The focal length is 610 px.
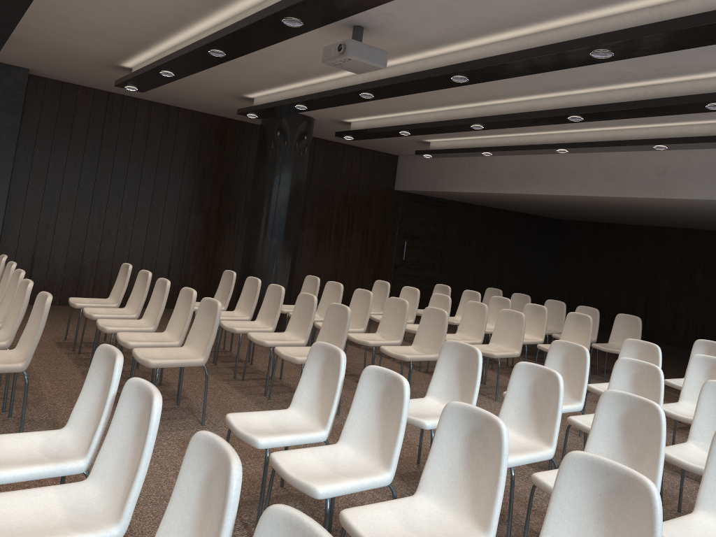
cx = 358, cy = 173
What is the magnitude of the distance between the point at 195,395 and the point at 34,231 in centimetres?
460

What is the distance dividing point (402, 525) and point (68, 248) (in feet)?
25.2

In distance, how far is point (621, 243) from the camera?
13973 millimetres

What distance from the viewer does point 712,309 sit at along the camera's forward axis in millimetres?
12217

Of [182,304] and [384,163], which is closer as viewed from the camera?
[182,304]

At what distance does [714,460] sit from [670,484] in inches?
79.7

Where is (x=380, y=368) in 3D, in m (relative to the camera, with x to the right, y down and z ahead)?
(0.12, 1.01, 3.16)

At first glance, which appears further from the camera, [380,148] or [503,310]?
[380,148]

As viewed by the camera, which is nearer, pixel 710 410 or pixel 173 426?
pixel 710 410

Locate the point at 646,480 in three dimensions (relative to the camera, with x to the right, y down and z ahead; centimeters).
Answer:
(95, 101, 201)

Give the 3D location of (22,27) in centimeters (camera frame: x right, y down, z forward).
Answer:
(-333, -145, 607)

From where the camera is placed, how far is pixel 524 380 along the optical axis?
383cm

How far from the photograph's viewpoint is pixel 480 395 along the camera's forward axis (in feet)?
21.4

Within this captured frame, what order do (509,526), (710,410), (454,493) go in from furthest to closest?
(710,410) → (509,526) → (454,493)

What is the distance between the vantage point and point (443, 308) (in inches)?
308

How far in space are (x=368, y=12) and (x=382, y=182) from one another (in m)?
7.74

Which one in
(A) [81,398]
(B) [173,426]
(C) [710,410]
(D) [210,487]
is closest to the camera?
(D) [210,487]

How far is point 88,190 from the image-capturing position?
29.2 ft

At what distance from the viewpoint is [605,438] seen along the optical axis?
331 centimetres

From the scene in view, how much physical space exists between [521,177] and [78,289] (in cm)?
686

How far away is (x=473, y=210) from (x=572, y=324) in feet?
19.5

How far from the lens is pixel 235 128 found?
10.3 meters

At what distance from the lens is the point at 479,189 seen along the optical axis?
10.4 meters
